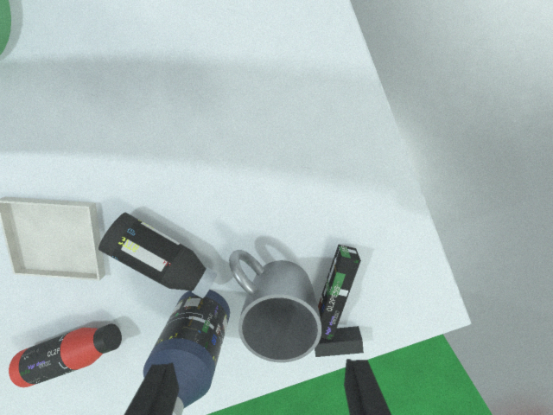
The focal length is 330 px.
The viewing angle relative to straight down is 20 deg.
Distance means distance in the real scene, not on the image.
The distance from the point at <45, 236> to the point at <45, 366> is 0.15 metres.
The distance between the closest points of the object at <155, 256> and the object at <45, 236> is 0.02 metres.
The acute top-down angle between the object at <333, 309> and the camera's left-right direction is 77 deg.
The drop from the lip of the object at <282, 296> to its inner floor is 0.07 metres.
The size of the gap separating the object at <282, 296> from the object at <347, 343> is 0.04 metres.
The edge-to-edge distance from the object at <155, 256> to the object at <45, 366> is 0.09 metres.
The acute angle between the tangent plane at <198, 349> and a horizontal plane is 90 deg.
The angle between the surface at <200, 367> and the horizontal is 56 deg.
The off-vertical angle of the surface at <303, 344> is 2 deg.
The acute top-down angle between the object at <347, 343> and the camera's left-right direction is 9 deg.
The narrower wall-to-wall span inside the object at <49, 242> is 0.08 metres.
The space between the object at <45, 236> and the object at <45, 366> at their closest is 0.06 metres.
